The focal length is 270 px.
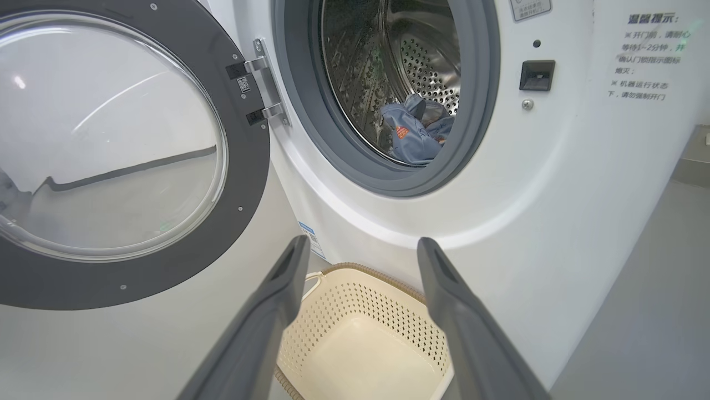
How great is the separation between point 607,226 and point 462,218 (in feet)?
0.443

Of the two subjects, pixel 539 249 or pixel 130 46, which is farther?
pixel 130 46

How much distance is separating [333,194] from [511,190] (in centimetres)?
31.0

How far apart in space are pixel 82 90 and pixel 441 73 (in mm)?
576

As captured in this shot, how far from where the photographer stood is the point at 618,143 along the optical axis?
0.170m

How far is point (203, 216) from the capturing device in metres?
0.474

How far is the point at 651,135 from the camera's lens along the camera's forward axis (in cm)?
15.6

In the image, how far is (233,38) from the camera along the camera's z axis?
1.330 feet

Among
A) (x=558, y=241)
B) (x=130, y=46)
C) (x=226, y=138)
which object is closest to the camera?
(x=558, y=241)

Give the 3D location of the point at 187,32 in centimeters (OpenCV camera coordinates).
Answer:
(-23.3, -23.2, 36.1)

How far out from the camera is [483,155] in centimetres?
26.2

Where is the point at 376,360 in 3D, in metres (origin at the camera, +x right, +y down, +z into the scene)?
(0.037, 0.295, 0.498)

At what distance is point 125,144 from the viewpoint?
1.253 feet

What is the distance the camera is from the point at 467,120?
0.250m

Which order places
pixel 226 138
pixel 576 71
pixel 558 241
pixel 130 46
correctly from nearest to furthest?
pixel 576 71 < pixel 558 241 < pixel 130 46 < pixel 226 138

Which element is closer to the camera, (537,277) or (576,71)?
(576,71)

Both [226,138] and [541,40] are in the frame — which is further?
[226,138]

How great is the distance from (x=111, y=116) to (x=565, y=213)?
0.545 metres

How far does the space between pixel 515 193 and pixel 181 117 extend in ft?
1.496

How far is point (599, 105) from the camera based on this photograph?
0.550 ft

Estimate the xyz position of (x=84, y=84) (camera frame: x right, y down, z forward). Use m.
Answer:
(-0.353, -0.150, 0.330)

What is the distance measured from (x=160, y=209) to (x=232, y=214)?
11.5 centimetres

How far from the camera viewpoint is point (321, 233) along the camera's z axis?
1.970 feet
